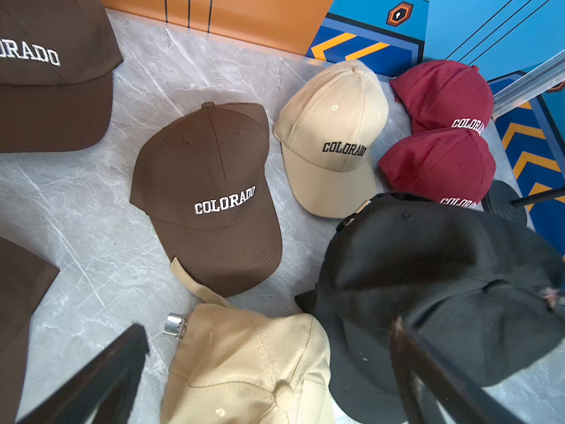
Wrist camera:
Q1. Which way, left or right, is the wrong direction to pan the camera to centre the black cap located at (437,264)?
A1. left

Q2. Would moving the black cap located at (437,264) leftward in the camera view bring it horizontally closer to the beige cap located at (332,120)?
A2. yes

